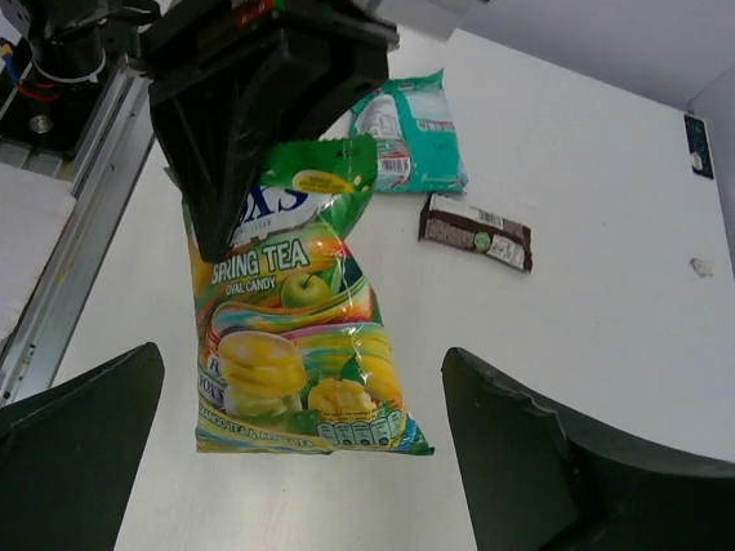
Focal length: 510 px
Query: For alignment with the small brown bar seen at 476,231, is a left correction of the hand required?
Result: No.
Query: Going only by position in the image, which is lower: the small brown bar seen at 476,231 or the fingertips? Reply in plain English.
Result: The fingertips are lower in the image.
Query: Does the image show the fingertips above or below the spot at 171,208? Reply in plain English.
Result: The fingertips appear below the spot at 171,208 in the image.
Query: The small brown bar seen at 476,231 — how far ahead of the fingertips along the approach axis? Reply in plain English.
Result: 0.312 m ahead.
